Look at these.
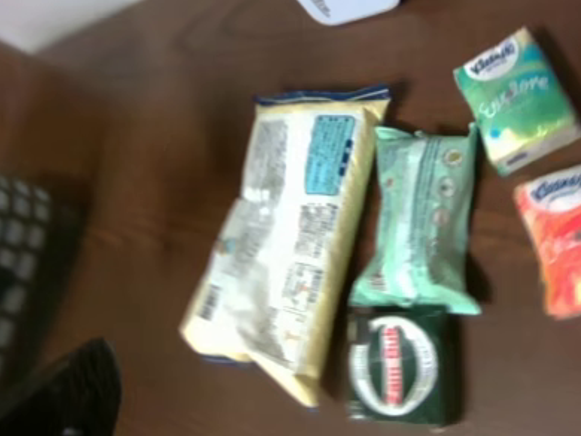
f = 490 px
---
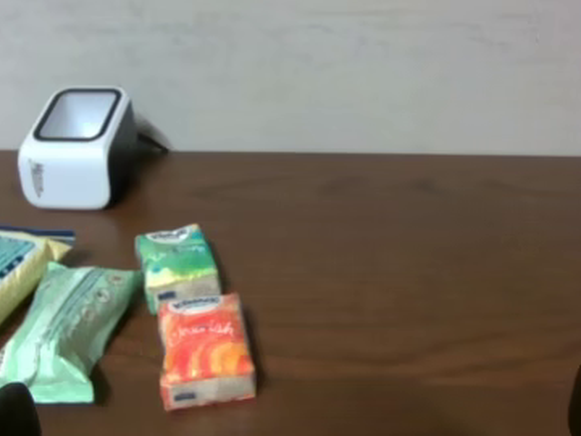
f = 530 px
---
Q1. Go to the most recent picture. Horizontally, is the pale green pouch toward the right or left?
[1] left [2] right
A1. [1] left

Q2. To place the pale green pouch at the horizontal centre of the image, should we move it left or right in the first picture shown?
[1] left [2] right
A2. [1] left

